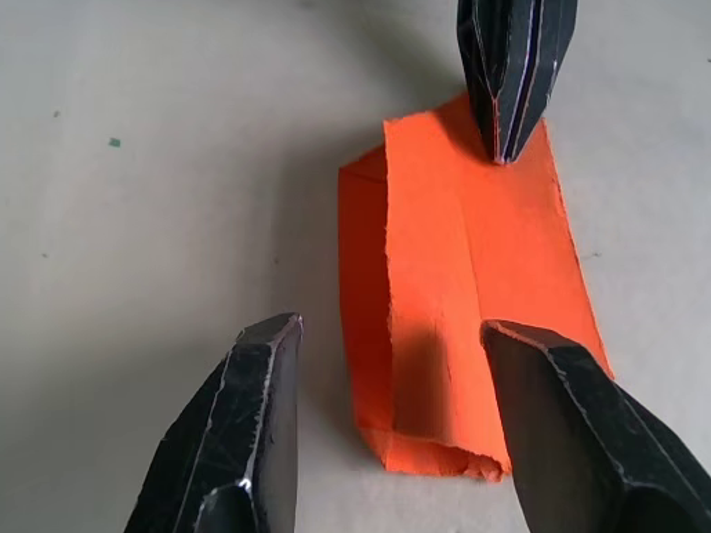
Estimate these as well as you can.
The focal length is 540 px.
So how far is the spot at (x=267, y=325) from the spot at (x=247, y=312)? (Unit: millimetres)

38 mm

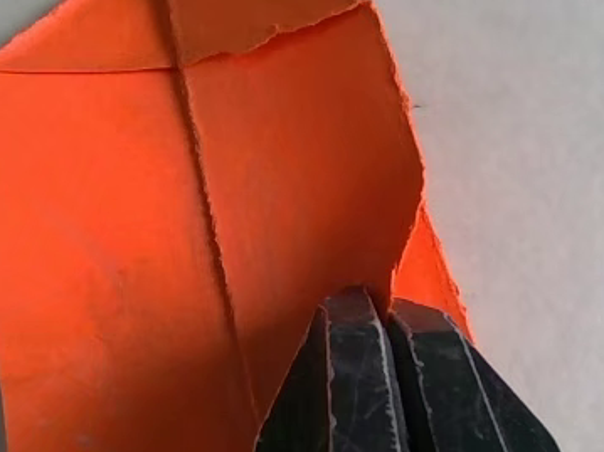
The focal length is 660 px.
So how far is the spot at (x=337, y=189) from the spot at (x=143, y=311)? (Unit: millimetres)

39 mm

